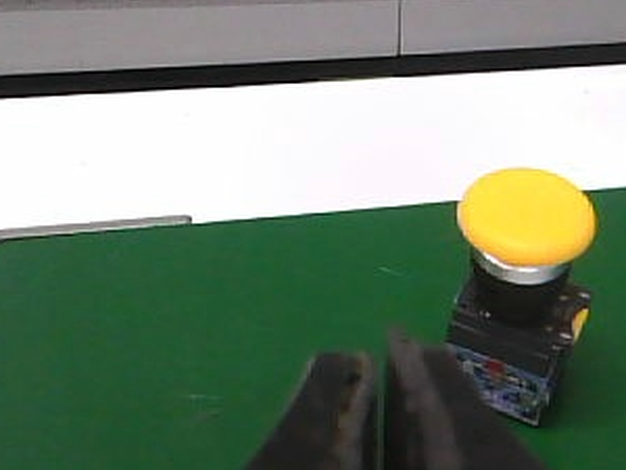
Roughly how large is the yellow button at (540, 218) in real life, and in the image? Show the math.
True size ≈ 3.9 cm
Opposite edges: (458, 218), (595, 218)
Apparent size = 595 − 458 = 137 px
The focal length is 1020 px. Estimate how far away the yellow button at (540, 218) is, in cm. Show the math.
Distance = focal length × true size / apparent size = 1020 × 3.9 / 137 = 29.0 cm
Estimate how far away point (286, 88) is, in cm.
57.6
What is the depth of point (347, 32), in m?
0.567
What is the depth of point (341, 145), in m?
0.537
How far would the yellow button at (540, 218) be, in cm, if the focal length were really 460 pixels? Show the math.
Distance = focal length × true size / apparent size = 460 × 3.9 / 137 = 13.1 cm
